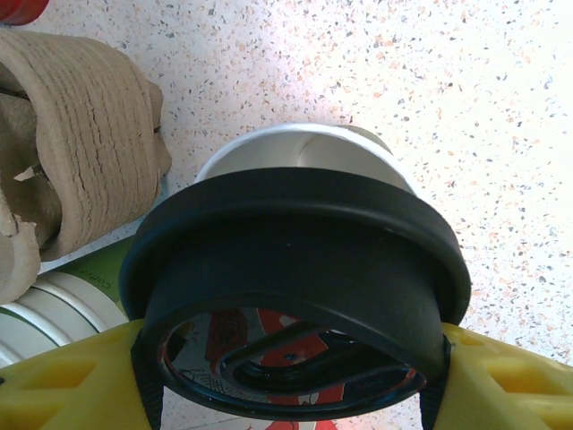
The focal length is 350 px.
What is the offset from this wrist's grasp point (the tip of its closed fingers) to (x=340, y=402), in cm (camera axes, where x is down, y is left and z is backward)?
(2.1, -1.5, -1.0)

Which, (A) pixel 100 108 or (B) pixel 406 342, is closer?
(B) pixel 406 342

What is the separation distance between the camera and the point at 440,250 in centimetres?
7.2

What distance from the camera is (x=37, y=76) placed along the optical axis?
5.33 inches

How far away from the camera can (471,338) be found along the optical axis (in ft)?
0.260

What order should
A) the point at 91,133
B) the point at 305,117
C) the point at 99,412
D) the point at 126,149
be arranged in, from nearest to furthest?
the point at 99,412 < the point at 91,133 < the point at 126,149 < the point at 305,117

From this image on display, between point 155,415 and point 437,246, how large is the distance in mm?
78

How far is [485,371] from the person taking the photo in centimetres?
6.6

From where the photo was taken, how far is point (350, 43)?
0.620ft

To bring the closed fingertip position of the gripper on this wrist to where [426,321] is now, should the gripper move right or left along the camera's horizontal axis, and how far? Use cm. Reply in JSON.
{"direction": "right", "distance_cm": 2.7}

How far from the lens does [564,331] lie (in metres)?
0.208

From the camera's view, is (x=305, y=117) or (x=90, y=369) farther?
(x=305, y=117)

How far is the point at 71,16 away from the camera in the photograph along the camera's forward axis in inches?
9.15

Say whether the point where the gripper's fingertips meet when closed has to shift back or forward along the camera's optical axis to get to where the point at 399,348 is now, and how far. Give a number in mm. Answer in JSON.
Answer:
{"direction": "back", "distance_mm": 31}

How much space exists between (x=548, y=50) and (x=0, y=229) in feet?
0.811

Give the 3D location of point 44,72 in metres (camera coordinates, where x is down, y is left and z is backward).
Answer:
(-0.057, 0.097, -0.139)

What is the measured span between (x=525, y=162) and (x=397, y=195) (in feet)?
0.509

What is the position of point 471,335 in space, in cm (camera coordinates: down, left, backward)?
(2.8, -4.3, -8.0)

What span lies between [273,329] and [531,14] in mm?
188

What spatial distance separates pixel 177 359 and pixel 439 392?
0.062m

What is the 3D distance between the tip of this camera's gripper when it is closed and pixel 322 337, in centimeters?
1.1

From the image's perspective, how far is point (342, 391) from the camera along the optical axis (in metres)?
0.099

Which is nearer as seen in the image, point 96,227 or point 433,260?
point 433,260

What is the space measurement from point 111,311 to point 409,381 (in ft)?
0.482

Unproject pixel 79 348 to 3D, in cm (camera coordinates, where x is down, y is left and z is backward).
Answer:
(2.9, 4.4, -7.4)

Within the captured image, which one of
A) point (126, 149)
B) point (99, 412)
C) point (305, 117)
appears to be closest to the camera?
point (99, 412)

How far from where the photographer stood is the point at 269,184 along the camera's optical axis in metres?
0.065
